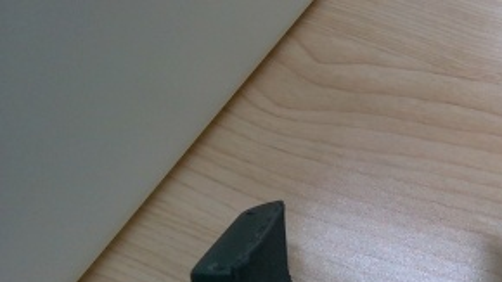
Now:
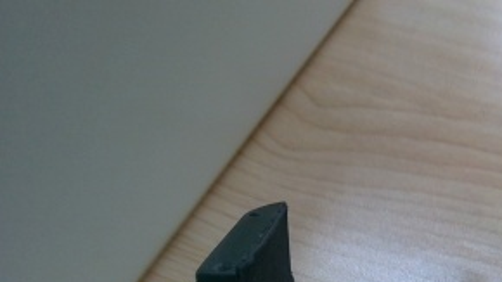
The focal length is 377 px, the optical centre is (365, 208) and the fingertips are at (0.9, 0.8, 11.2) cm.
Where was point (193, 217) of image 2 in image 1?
[170, 179]
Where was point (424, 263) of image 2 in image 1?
[433, 238]
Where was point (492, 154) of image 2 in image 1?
out of view
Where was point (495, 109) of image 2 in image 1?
out of view
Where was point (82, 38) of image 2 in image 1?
out of view
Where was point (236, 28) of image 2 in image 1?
out of view
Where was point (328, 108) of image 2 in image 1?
[327, 63]
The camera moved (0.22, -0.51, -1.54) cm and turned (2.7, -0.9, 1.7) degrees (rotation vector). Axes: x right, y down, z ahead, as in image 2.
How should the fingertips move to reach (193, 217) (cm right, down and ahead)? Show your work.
Match in image 1: (170, 179)
Lens distortion: small
Corrected for the turn = (170, 179) rotated by (-2.7, 0.9, -1.7) degrees = (177, 203)
Disparity in x = 177 - 193 = -16 px
Pixels from centre = 177 - 365 = -188 px
Depth = (focal length * move right - pixels from centre * move ahead) / disparity = (377 * 0.22 - (-188) * (-1.54)) / (-16) = (82.94 - 289.52) / (-16) = -206.58 / (-16) = 12.9 cm
Right of the camera = (x - centre x) * depth / focal length = (193 - 365) * 12.9 / 377 = -5.9 cm
Down from the camera = (y - centre y) * depth / focal length = (217 - 208) * 12.9 / 377 = 0.3 cm
Offset = (right, down, depth) - fingertips = (-5.9, 0.3, 12.9) - (0.9, 0.8, 11.2) = (-6.8, -0.5, 1.7) cm
Would the fingertips close on that exact spot? no
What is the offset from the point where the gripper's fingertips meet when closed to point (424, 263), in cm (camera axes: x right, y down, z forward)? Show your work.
Match in image 1: (433, 238)
Lens distortion: small
Corrected for the turn = (433, 238) rotated by (-2.7, 0.9, -1.7) degrees = (441, 254)
Disparity in x = 441 - 424 = 17 px
Pixels from centre = 441 - 365 = 76 px
Depth = (focal length * move right - pixels from centre * move ahead) / disparity = (377 * 0.22 - 76 * (-1.54)) / 17 = (82.94 - (-117.04)) / 17 = 199.98 / 17 = 11.8 cm
Right of the camera = (x - centre x) * depth / focal length = (424 - 365) * 11.8 / 377 = 1.8 cm
Down from the camera = (y - centre y) * depth / focal length = (263 - 208) * 11.8 / 377 = 1.7 cm
Offset = (right, down, depth) - fingertips = (1.8, 1.7, 11.8) - (0.9, 0.8, 11.2) = (0.9, 0.9, 0.6) cm
Would the fingertips close on that exact spot? maybe
